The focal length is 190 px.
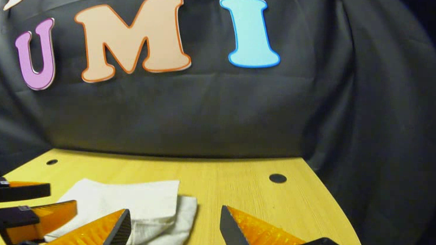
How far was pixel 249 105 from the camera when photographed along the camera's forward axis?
593 millimetres

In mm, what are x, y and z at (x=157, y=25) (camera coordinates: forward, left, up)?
(505, 169, 355)

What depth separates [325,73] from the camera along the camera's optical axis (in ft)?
1.79

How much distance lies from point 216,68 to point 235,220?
0.51 metres

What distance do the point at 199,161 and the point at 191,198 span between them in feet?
0.81

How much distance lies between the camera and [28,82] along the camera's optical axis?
1.545ft

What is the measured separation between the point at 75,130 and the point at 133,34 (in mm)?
492

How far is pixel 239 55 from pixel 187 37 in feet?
0.55

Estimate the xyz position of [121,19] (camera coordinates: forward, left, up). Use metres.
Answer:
(0.479, 0.291, 0.400)

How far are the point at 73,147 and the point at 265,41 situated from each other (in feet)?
2.88

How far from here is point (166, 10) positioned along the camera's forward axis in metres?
0.49

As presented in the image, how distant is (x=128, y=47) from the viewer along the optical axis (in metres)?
0.52

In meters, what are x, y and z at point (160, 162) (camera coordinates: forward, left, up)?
(0.639, 0.202, -0.162)

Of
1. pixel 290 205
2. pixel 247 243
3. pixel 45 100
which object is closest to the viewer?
pixel 247 243

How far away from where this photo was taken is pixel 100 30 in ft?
1.56

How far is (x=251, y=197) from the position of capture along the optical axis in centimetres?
45.4

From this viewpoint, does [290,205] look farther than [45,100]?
No

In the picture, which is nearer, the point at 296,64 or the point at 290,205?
the point at 290,205

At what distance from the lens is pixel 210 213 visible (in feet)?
1.30

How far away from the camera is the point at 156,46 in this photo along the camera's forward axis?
52.9 cm

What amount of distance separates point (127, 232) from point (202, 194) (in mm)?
378

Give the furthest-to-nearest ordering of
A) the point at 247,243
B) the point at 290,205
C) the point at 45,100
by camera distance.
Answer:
the point at 45,100 > the point at 290,205 > the point at 247,243
